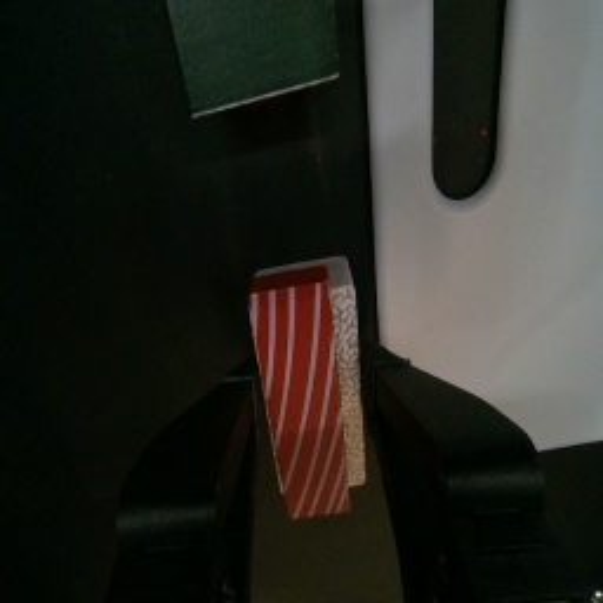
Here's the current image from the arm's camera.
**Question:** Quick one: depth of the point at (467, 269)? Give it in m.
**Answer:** It's 0.132 m away.

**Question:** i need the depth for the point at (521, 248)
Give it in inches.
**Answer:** Roughly 5.1 in.

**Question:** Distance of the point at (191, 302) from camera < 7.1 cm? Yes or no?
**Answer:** no

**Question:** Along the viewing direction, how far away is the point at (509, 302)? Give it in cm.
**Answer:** Roughly 13.6 cm.

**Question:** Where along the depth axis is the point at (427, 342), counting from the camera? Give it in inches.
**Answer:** Depth: 5.6 in.

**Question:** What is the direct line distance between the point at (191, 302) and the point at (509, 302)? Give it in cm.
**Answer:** I get 11.8 cm.

